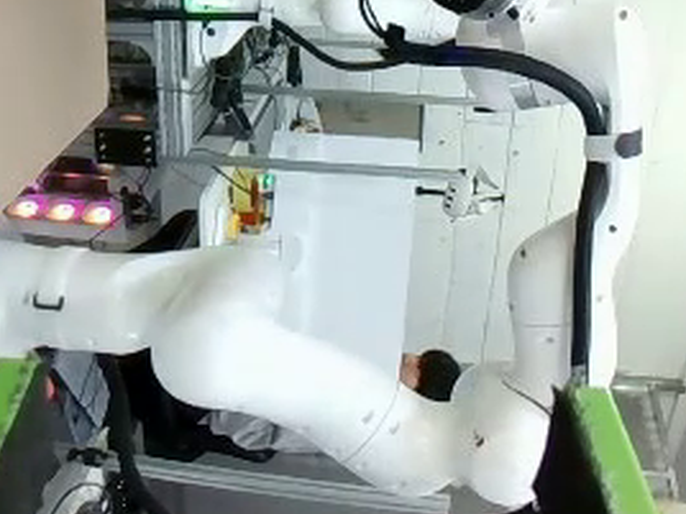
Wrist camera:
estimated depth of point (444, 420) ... 1.147 m
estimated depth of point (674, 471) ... 3.961 m
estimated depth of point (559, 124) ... 3.245 m
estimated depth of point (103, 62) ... 1.058 m
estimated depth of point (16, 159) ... 0.871 m
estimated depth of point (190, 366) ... 0.908 m
